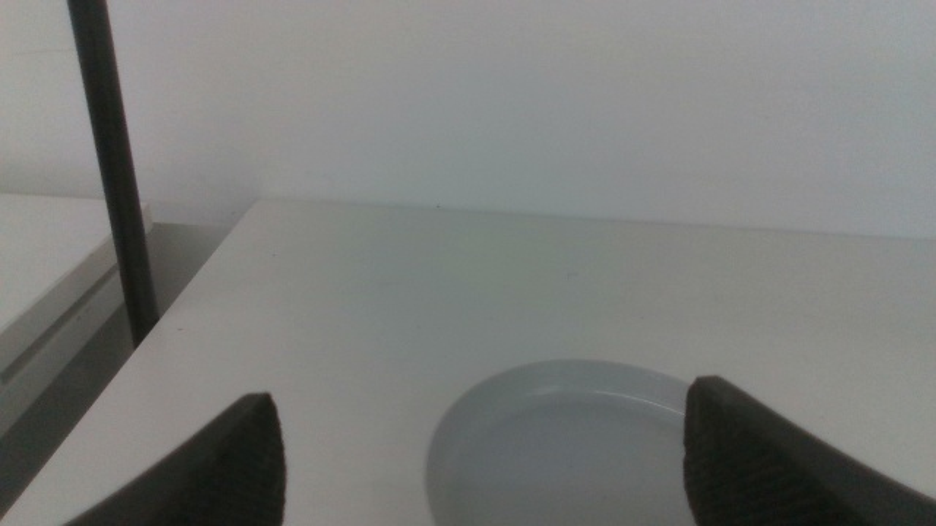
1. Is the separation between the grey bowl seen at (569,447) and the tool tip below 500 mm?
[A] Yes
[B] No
A
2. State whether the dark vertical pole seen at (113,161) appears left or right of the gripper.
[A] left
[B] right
A
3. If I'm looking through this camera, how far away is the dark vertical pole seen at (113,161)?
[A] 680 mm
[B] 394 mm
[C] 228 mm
B
